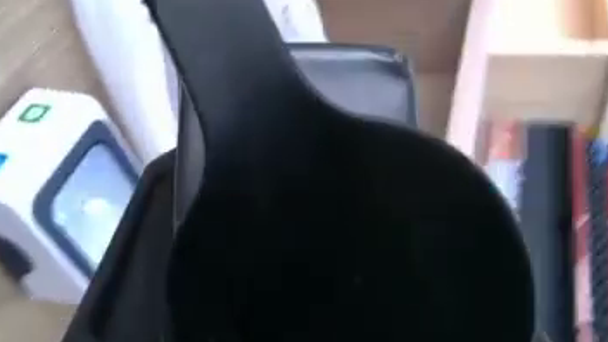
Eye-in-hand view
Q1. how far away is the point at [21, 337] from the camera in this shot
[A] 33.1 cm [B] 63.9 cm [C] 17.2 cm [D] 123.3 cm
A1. A

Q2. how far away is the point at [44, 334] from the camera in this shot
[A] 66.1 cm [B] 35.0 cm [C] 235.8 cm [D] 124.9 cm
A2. B

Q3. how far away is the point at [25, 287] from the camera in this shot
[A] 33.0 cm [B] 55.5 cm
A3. A

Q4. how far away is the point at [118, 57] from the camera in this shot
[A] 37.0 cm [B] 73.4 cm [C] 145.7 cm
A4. A

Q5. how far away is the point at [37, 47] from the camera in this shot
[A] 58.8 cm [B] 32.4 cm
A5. B

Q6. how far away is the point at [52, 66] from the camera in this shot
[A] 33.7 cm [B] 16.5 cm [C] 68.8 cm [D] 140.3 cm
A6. A

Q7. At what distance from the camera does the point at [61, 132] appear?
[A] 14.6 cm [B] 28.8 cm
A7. B

